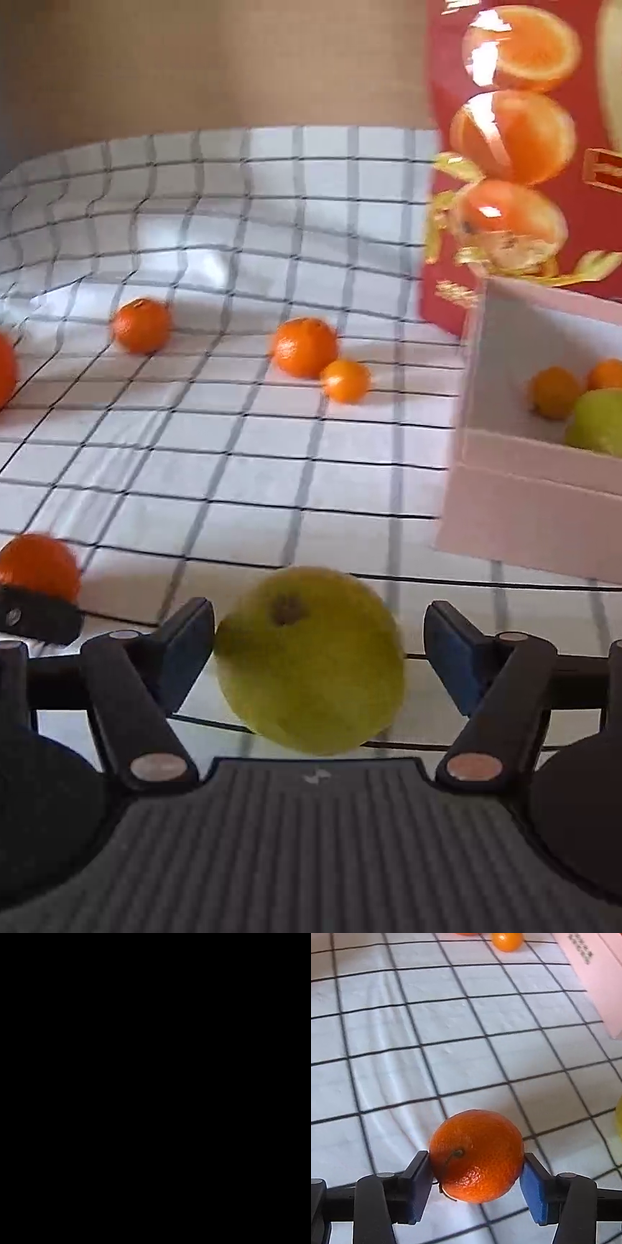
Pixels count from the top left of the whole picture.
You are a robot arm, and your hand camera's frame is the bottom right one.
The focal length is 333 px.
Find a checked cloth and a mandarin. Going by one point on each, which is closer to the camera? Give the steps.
Checked cloth: at (366, 1036), depth ≈ 20.7 cm
Mandarin: at (477, 1156), depth ≈ 12.8 cm
Depths: 12.8 < 20.7
Answer: mandarin
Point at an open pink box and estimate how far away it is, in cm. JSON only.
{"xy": [588, 957], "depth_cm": 28.6}
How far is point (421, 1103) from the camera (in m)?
0.190
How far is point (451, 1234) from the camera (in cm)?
15.3
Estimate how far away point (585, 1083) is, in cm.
23.0
